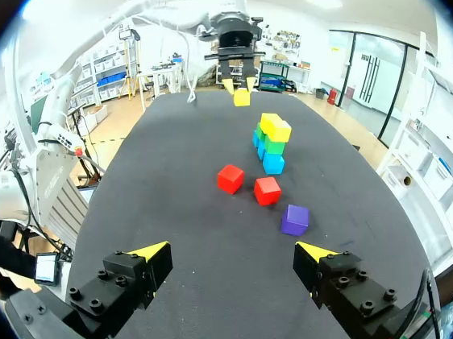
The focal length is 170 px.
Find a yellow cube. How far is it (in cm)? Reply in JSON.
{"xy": [242, 94], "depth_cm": 32.1}
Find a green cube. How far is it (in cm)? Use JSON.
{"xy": [274, 148], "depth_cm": 29.1}
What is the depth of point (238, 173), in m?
0.26
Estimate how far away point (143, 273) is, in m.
0.07
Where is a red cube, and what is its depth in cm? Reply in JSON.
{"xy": [230, 176], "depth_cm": 25.5}
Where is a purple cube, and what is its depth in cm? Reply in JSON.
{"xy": [295, 218], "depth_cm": 20.8}
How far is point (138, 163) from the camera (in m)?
0.31
